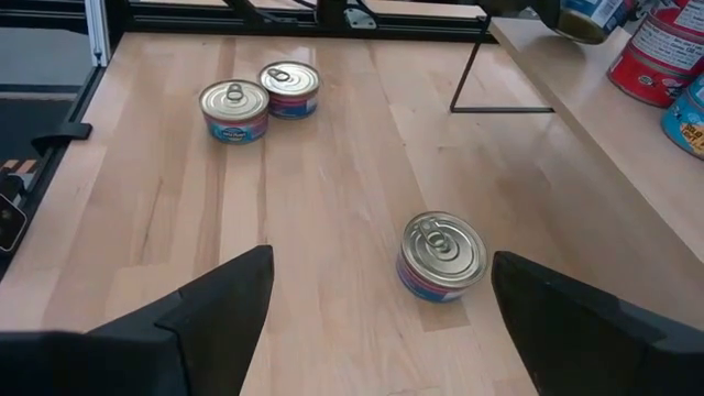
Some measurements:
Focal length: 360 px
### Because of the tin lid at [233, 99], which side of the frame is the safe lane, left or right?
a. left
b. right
b

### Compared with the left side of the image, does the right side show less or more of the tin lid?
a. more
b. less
b

